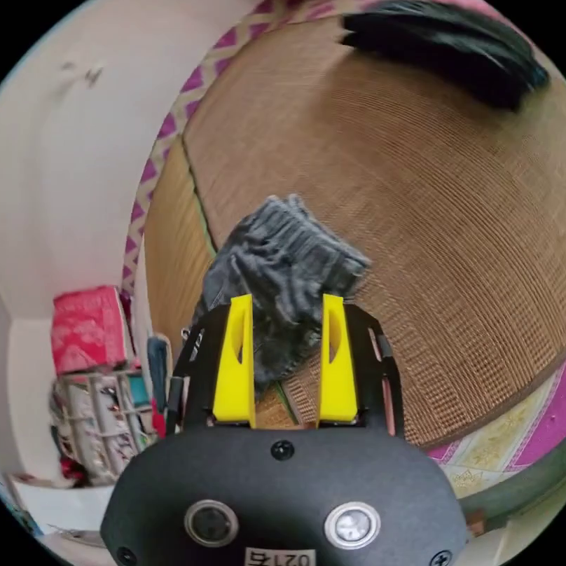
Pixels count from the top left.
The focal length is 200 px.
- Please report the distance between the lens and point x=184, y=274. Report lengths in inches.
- roughly 25.1 inches
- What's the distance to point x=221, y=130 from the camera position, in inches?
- roughly 24.1 inches
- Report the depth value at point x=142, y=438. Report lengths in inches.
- roughly 56.6 inches
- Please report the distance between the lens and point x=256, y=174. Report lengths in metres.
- roughly 0.395 metres
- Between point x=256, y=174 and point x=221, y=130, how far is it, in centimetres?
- roughly 44.3 centimetres
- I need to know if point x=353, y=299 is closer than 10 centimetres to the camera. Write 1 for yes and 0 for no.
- 0
